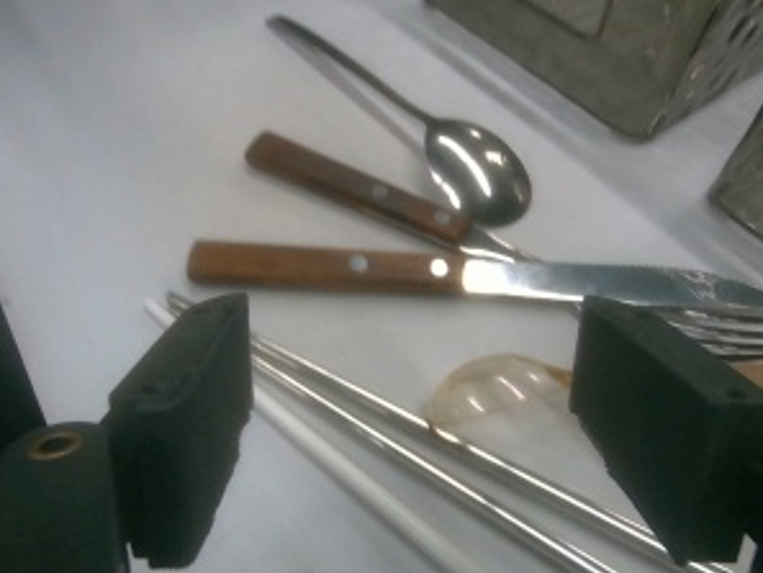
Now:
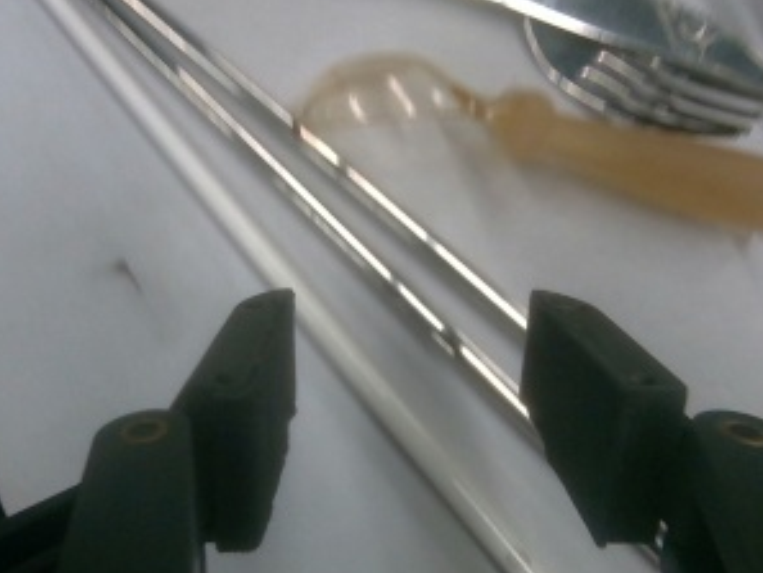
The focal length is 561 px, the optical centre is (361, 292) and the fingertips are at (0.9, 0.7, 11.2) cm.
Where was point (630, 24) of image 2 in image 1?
[657, 292]
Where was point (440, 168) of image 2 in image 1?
[553, 434]
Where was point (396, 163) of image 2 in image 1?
[518, 438]
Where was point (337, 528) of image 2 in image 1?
out of view
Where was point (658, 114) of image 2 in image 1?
[713, 350]
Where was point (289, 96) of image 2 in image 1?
[421, 406]
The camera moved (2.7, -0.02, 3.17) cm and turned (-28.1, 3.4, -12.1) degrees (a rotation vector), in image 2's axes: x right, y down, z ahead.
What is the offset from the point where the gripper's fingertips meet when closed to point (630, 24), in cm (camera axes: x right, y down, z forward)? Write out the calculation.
In image 1: (657, 292)
Lens distortion: too large to triangulate
Depth ≈ 14.5 cm
Right of the camera = (x - centre x) × depth / focal length = (630 - 361) × 14.5 / 561 = 7.0 cm
Down from the camera = (y - centre y) × depth / focal length = (24 - 292) × 14.5 / 561 = -6.9 cm
Offset = (right, down, depth) - fingertips = (7.0, -6.9, 14.5) - (0.9, 0.7, 11.2) = (6.1, -7.6, 3.3) cm
Is that point where the fingertips would close? no
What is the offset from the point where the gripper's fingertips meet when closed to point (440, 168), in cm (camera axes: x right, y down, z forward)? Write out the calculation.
In image 1: (553, 434)
Lens distortion: small
Without the rotation = (553, 434) rotated by (28.1, -3.4, 12.1) degrees = (509, 188)
Parallax in x = 509 - 440 = 69 px
Pixels from centre = 509 - 361 = 148 px
Depth = (focal length × move right - pixels from centre × move ahead) / parallax = (561 × 2.7 - 148 × 3.17) / 69 = (1514.7 - 469.16) / 69 = 1045.54 / 69 = 15.2 cm
Right of the camera = (x - centre x) × depth / focal length = (440 - 361) × 15.2 / 561 = 2.1 cm
Down from the camera = (y - centre y) × depth / focal length = (168 - 292) × 15.2 / 561 = -3.4 cm
Offset = (right, down, depth) - fingertips = (2.1, -3.4, 15.2) - (0.9, 0.7, 11.2) = (1.2, -4.1, 4.0) cm
Is that point where the fingertips would close? no
